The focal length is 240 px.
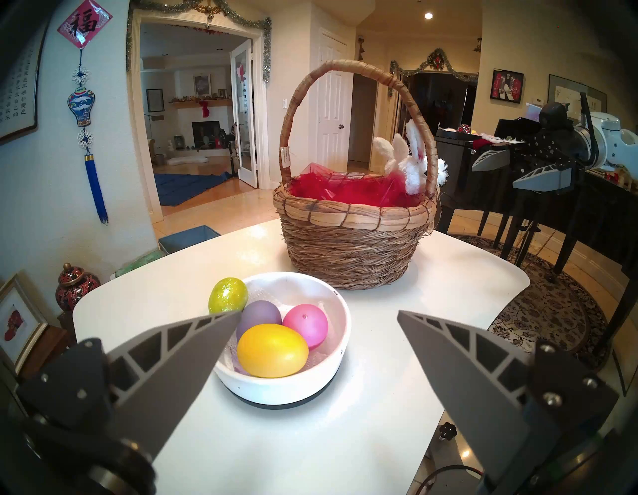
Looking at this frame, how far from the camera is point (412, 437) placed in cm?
17.3

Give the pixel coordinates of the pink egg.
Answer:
[305, 325]

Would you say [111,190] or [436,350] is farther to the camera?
[111,190]

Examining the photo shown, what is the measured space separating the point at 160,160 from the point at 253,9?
360.2cm

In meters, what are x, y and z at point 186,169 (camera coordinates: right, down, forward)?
(-2.600, -1.531, 4.523)

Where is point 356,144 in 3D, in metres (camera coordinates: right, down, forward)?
(0.774, -2.078, 4.804)

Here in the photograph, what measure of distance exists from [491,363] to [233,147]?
4.87m

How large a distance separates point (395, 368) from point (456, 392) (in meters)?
0.19

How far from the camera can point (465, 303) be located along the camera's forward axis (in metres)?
0.32

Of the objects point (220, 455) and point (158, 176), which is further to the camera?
point (158, 176)

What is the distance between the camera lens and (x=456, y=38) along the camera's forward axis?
123.37 inches

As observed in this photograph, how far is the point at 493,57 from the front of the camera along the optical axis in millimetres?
2027

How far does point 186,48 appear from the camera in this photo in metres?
3.21

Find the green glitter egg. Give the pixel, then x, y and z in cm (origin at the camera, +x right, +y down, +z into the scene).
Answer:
(227, 294), at (-8.1, 4.3, 21.3)

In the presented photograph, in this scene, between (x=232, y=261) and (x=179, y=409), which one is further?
(x=232, y=261)

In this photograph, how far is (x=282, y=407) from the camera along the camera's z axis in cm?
19.0

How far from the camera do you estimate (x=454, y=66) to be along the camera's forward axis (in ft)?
11.23

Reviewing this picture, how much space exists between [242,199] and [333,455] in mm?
3284

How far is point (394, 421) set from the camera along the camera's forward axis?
18.7 cm

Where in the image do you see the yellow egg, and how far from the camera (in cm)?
(272, 349), 16.9 cm
